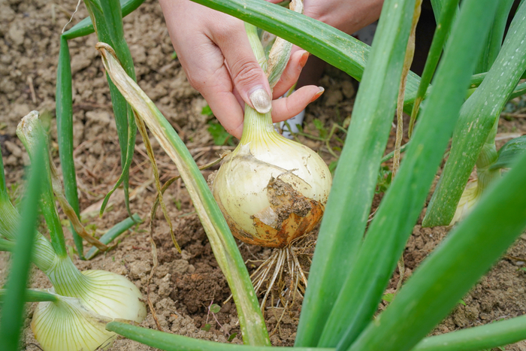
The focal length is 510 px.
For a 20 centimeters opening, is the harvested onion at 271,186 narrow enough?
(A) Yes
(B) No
A
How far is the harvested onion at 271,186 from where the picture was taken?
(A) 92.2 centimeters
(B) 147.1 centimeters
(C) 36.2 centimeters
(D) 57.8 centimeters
C
